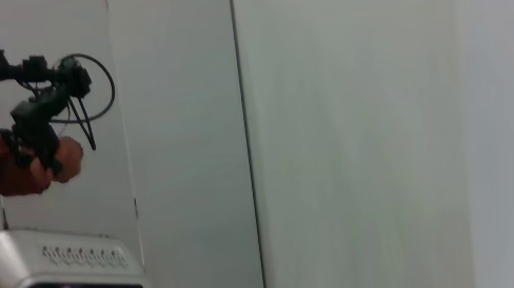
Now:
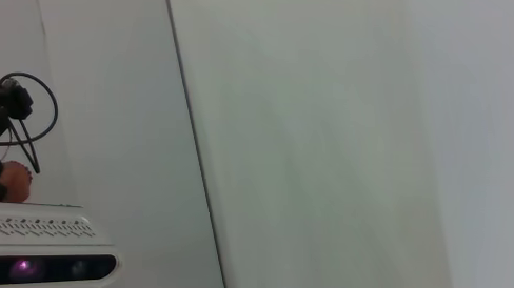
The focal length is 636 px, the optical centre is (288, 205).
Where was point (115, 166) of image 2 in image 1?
[166, 149]
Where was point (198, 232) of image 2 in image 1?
[241, 219]
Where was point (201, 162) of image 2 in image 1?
[249, 150]
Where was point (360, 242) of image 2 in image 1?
[397, 249]
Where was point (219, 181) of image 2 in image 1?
[265, 171]
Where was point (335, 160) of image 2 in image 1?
[378, 165]
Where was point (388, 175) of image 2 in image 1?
[429, 186]
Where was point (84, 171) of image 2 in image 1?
[136, 152]
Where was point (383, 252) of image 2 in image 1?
[419, 262]
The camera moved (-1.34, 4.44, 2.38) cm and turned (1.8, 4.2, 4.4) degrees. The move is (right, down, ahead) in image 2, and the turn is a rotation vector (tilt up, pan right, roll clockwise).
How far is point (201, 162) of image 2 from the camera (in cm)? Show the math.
Match in image 1: (249, 150)
Lens distortion: small
Without the rotation = (249, 150) rotated by (-1.8, -4.2, -4.4) degrees = (199, 175)
Parallax in y = 175 − 162 = 13 px
Pixels from centre = 175 − 205 = -30 px
Depth = (focal length × move down − pixels from centre × move ahead) / parallax = (636 × 4.44 − (-30) × 2.38) / 13 = (2823.84 − (-71.4)) / 13 = 2895.24 / 13 = 222.7 cm
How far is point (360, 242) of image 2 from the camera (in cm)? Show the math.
Match in image 1: (397, 249)
Lens distortion: small
Without the rotation = (397, 249) rotated by (-1.8, -4.2, -4.4) degrees = (354, 262)
Parallax in y = 262 − 242 = 20 px
Pixels from centre = 262 − 205 = 57 px
Depth = (focal length × move down − pixels from centre × move ahead) / parallax = (636 × 4.44 − 57 × 2.38) / 20 = (2823.84 − 135.66) / 20 = 2688.18 / 20 = 134.4 cm
